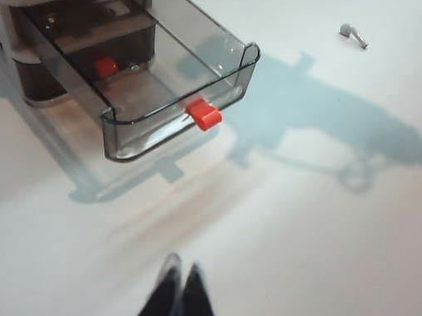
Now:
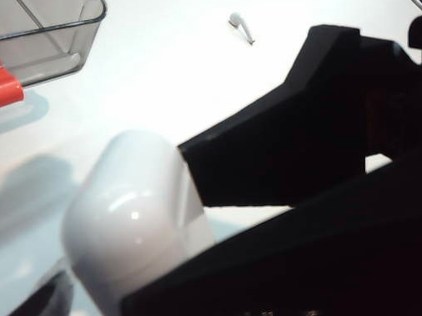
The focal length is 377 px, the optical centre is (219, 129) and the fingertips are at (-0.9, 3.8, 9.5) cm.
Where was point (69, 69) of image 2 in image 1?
[237, 97]
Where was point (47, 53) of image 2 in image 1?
[222, 89]
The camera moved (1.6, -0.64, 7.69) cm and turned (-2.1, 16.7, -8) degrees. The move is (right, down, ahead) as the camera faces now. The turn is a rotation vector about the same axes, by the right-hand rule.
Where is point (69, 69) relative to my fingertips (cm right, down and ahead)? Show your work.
In image 1: (237, 97)
Lens distortion: small
Without the rotation = (237, 97) rotated by (2.1, -16.7, 8) degrees = (131, 77)
Disparity in x = 131 − 69 = 62 px
Pixels from centre = 131 − 219 = -88 px
Depth = (focal length × move right − pixels from centre × move ahead) ÷ disparity = (377 × 1.6 − (-88) × 7.69) ÷ 62 = (603.2 − (-676.72)) ÷ 62 = 1279.92 ÷ 62 = 20.6 cm
Right of the camera = (x − centre x) × depth ÷ focal length = (69 − 219) × 20.6 ÷ 377 = -8.2 cm
Down from the camera = (y − centre y) × depth ÷ focal length = (69 − 129) × 20.6 ÷ 377 = -3.3 cm
Offset = (right, down, depth) − fingertips = (-8.2, -3.3, 20.6) − (-0.9, 3.8, 9.5) = (-7.3, -7.1, 11.1) cm
Between the fingers? no
